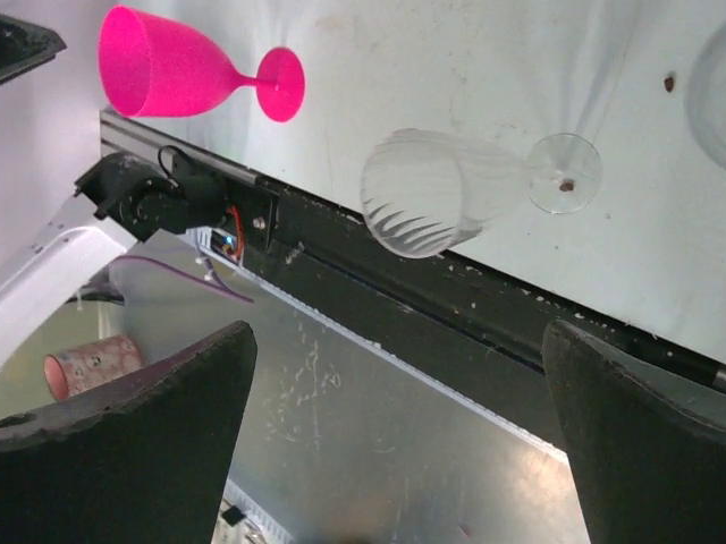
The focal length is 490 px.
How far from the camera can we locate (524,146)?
372 mm

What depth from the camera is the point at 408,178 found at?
20.6 cm

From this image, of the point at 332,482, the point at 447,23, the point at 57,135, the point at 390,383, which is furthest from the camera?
the point at 57,135

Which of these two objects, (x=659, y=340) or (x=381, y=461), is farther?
(x=381, y=461)

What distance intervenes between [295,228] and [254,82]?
0.157 meters

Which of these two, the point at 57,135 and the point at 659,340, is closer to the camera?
the point at 659,340

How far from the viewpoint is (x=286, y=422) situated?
629mm

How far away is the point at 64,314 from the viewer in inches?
33.16

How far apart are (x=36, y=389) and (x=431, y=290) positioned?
74.4cm

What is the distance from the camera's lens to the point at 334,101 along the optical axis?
48.4 cm

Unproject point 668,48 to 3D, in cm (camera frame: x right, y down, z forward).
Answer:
(19.8, -14.5, 30.0)

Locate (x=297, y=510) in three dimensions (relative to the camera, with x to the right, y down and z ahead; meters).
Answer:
(-0.085, 0.317, 0.653)

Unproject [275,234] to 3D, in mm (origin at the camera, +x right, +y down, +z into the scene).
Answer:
(-99, -44, 571)

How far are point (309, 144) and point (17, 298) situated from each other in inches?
12.27

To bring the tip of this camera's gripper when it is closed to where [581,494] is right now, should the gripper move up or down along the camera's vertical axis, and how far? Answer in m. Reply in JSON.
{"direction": "down", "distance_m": 0.037}

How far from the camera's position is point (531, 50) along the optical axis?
354 millimetres

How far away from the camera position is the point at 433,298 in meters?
0.451

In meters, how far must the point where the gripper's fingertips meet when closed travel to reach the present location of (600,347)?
0.059

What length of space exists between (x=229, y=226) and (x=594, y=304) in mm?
430

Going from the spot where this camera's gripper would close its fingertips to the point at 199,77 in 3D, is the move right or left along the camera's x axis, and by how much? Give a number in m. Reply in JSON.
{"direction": "left", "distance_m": 0.145}

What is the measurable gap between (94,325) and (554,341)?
929 millimetres

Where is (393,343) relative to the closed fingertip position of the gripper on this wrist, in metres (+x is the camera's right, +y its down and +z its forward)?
(0.021, 0.054, 0.340)

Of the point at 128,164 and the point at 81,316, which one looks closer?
the point at 128,164

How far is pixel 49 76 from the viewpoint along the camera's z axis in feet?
2.326

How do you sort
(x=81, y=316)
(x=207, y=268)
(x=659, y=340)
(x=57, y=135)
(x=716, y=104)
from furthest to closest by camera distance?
1. (x=81, y=316)
2. (x=57, y=135)
3. (x=207, y=268)
4. (x=659, y=340)
5. (x=716, y=104)

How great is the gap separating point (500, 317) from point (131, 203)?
1.234 ft

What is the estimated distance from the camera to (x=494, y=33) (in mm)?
370
